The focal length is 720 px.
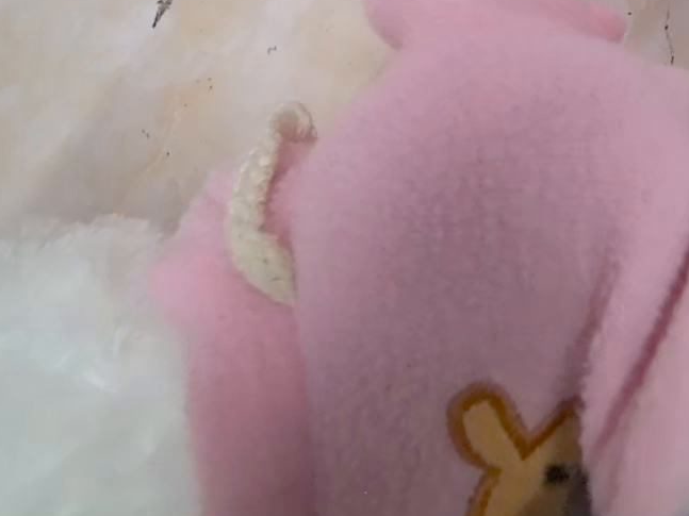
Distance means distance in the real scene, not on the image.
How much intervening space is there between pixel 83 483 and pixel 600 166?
86 millimetres

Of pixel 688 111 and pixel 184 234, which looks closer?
pixel 688 111

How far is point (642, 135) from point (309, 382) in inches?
2.21

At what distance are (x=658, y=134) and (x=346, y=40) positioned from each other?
17.8cm

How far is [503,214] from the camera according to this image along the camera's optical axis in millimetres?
96

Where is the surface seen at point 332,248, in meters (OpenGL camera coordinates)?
(-0.001, 0.002, -0.111)

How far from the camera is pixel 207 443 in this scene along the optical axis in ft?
0.37

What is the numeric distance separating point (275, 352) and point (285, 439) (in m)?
0.01

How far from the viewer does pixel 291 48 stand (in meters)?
0.26

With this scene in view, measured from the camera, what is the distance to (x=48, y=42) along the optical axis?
13.26 inches

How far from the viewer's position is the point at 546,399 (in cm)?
9.5

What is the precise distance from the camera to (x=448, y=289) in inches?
3.99

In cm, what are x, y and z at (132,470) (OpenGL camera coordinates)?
(-2.7, -2.7, -12.9)

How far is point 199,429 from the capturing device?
11.3 cm

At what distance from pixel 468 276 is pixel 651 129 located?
31 mm

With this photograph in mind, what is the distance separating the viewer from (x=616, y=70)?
93 millimetres

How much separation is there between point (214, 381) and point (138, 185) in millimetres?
187

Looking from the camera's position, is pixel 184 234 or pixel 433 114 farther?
pixel 184 234

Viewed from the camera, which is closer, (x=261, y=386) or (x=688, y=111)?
(x=688, y=111)

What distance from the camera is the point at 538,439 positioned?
96 mm

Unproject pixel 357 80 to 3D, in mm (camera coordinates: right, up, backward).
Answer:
(4, 54, -245)
